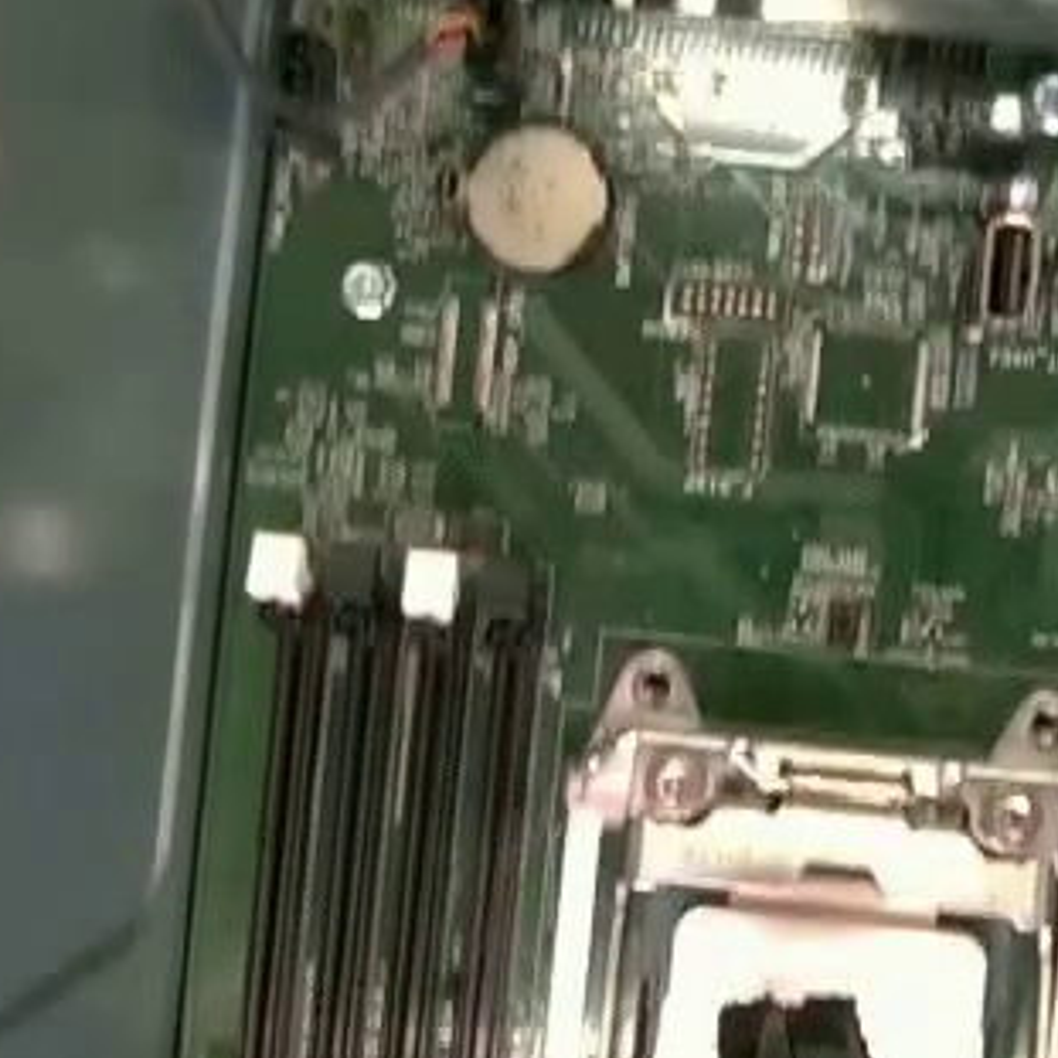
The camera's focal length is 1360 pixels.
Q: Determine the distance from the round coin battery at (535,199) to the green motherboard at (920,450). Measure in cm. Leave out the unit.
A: 6.4
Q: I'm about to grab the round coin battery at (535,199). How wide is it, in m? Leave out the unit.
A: 0.020
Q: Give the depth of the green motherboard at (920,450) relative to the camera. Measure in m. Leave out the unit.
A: 0.192
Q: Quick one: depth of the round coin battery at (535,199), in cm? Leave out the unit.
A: 18.7
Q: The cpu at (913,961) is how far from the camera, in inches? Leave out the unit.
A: 7.2
